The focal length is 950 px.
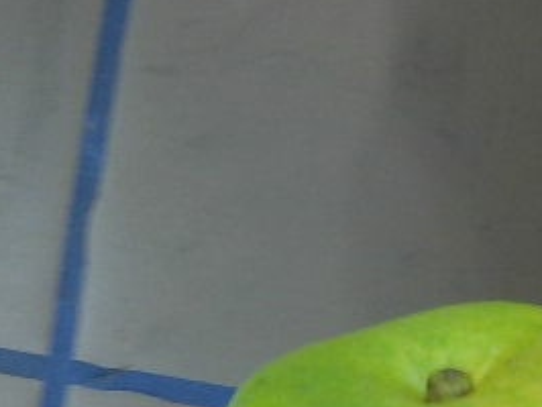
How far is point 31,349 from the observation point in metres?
0.376

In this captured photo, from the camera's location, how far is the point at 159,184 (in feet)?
1.184

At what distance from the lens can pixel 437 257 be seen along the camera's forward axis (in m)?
0.349

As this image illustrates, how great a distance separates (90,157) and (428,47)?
13.2cm

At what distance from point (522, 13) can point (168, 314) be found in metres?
0.173

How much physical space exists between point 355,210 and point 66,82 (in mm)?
117

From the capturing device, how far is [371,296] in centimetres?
35.5

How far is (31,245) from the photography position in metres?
0.371

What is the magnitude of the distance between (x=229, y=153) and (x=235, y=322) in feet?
0.210

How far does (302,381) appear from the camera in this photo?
154 mm

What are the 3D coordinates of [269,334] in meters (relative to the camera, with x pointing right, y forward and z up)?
(0.000, 0.362, -0.050)

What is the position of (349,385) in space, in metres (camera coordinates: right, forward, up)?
(0.012, 0.151, -0.029)

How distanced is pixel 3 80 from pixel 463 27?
0.560 ft

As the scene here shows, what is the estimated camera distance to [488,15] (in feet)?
1.103

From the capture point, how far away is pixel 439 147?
1.129 feet

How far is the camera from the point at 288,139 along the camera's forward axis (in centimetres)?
35.2

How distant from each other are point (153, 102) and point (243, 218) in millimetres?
54

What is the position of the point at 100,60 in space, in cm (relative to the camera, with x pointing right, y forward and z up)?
(-6.2, 35.8, 5.3)
